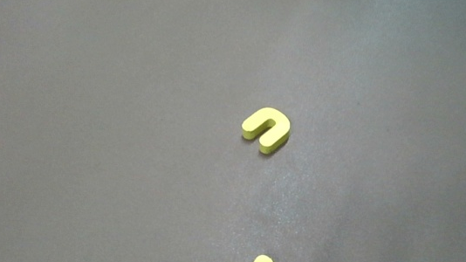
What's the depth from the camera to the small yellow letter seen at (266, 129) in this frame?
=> Roughly 8.1 inches.
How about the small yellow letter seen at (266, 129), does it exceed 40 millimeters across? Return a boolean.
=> False
